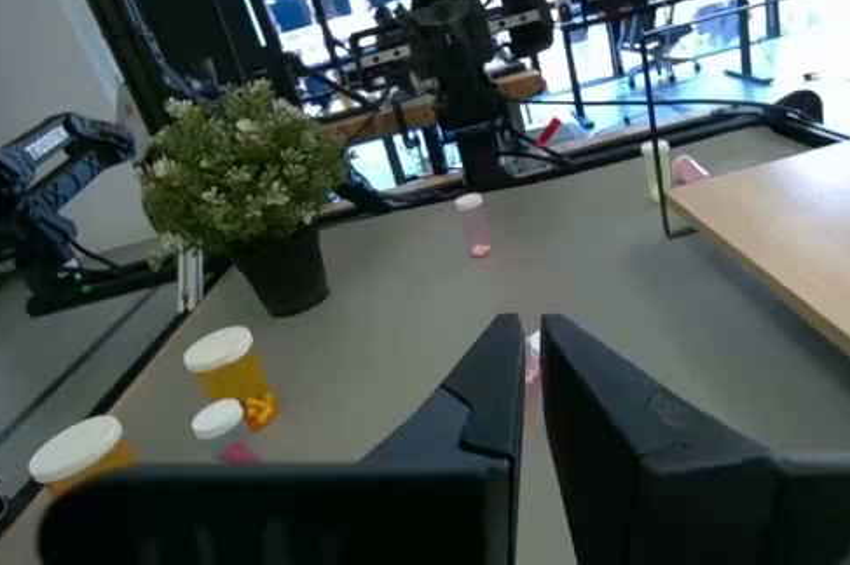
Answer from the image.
### Estimate the left/right move needed to align the gripper with the white cap near (224, 346).
A. 22 cm left B. 22 cm right
A

### Guess how far the white cap near (224, 346) is from the lens.
A. 31 cm B. 63 cm C. 44 cm
C

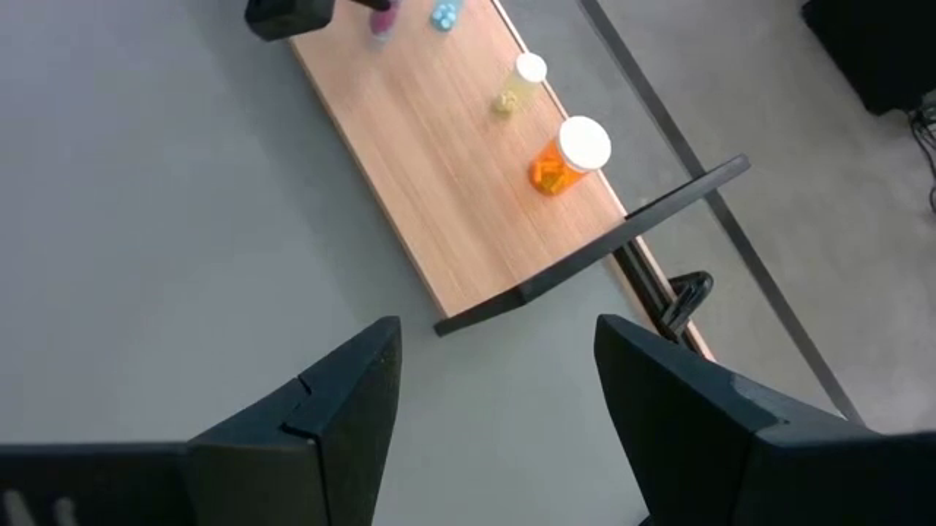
### Estimate the left/right move needed to align the gripper with the orange bottle near (574, 155).
A. 7 cm right B. 7 cm left
A

### Guess how far the pale yellow bottle near (528, 75) is from the lens.
A. 78 cm B. 37 cm
B

